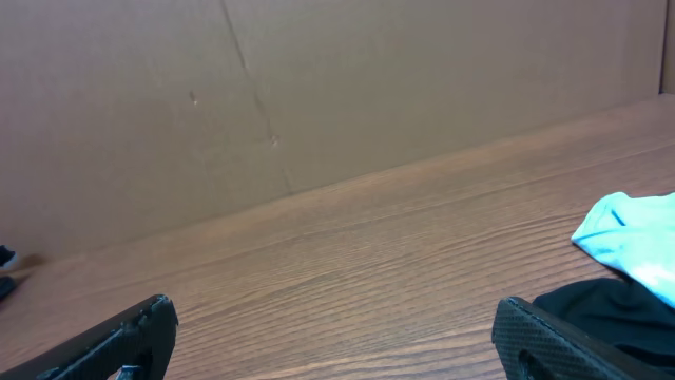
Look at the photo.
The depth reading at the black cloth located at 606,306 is 0.26 meters.
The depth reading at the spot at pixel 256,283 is 0.44 meters.
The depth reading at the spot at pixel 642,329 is 0.24 meters.
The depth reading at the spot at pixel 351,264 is 0.42 meters.
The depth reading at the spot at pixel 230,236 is 0.57 meters.
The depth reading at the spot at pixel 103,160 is 0.61 meters.
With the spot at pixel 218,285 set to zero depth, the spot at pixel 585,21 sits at 0.08 meters.
